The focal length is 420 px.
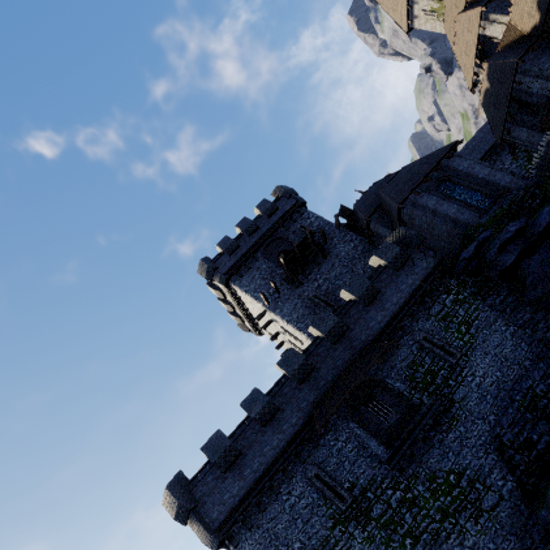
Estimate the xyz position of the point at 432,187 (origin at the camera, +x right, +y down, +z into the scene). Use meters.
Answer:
(10.82, -5.93, 28.40)

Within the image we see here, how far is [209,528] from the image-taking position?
1964 centimetres

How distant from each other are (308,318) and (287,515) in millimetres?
15103

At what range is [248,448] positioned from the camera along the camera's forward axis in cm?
2141

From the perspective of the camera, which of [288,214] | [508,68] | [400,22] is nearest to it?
[508,68]

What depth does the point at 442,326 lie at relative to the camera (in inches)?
890

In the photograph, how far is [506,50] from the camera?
102 feet

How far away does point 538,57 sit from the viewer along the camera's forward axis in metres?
28.2

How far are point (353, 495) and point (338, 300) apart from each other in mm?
15633

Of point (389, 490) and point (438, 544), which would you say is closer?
point (438, 544)

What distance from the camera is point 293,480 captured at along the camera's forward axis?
66.3 feet

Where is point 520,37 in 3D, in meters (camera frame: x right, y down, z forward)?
(17.81, -17.02, 30.44)

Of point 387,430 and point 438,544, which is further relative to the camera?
point 387,430

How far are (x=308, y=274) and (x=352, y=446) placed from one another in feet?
53.4

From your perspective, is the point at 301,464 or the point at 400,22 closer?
the point at 301,464

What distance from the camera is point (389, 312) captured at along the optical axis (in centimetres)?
2362

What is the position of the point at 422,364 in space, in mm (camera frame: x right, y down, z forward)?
(8043, 4845, 21703)

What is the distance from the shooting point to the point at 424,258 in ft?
82.0

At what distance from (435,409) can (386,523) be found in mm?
5792

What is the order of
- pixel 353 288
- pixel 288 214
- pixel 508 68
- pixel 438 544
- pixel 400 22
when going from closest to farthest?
pixel 438 544, pixel 353 288, pixel 508 68, pixel 288 214, pixel 400 22

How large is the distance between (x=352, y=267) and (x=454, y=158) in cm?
1070

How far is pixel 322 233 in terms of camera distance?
34327mm

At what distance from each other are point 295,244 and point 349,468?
1768cm
